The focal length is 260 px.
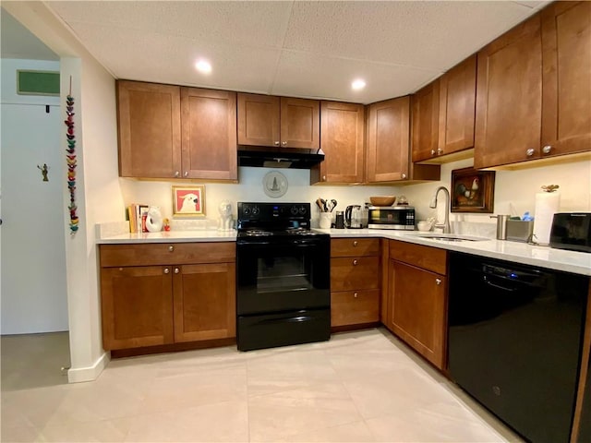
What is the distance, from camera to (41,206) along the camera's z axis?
2232mm

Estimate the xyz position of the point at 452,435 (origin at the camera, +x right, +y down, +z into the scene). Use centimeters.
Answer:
(79, 107, 127)

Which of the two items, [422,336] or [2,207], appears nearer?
[422,336]

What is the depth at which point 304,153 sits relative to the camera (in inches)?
92.7

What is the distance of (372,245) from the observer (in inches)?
91.1

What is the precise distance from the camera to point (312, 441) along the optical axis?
123 centimetres

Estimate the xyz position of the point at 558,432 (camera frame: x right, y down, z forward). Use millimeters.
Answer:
(1097, 881, 1065)

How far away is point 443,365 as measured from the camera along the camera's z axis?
5.48ft

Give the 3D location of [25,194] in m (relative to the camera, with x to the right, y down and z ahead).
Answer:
(-2.33, -0.24, 2.20)

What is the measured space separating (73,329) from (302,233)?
175 centimetres

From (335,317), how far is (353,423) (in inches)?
36.8

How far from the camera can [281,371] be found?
1.79 m

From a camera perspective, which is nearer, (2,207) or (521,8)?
(521,8)

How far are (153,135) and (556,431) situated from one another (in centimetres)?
303

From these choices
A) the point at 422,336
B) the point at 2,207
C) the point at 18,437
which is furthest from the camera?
the point at 2,207

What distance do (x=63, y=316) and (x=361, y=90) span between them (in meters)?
3.42

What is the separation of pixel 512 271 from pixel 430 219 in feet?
4.28

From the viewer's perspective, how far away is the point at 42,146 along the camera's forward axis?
220 centimetres

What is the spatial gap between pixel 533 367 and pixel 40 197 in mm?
3581

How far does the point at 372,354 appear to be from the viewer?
200cm

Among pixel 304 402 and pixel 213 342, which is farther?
pixel 213 342

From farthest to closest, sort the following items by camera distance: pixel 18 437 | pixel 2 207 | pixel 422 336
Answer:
pixel 2 207
pixel 422 336
pixel 18 437

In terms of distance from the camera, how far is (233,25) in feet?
4.87
